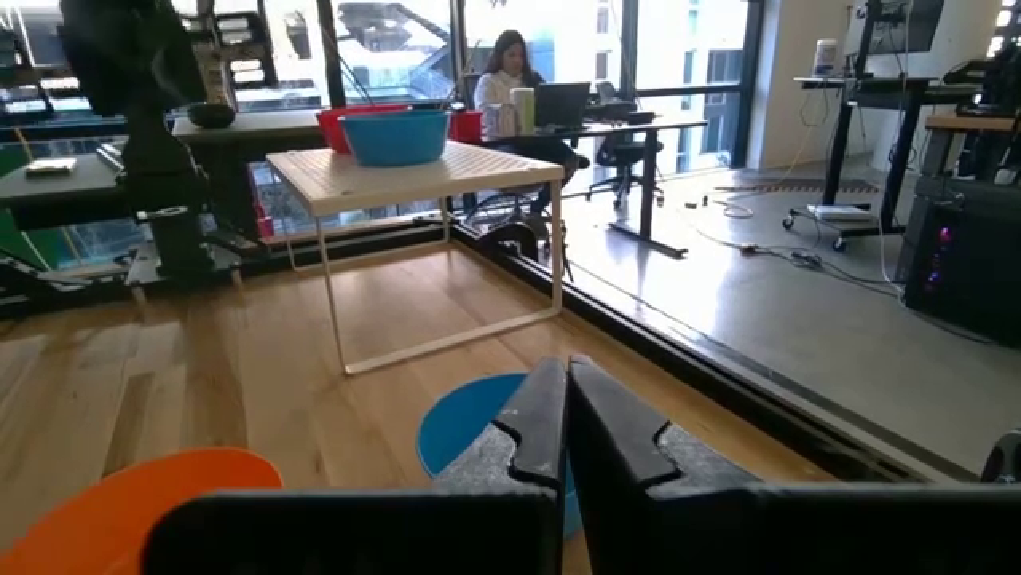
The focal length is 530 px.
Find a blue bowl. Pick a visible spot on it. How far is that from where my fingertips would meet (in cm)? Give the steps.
Where the fingertips would meet: pixel (571, 381), depth ≈ 10.9 cm
Blue bowl: pixel (394, 138), depth ≈ 51.9 cm
Ahead = object depth - fingertip depth = 51.9 - 10.9 = 41.0 cm
Right of the fingertips ≈ -13.5 cm
Down from the fingertips ≈ -17.1 cm
Total distance = √(ahead² + right² + down²) = √(41.0² + (-13.5)² + (-17.1)²) = 46.4 cm
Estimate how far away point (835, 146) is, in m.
3.17
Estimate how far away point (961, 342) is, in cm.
197.8
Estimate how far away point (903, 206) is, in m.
3.00
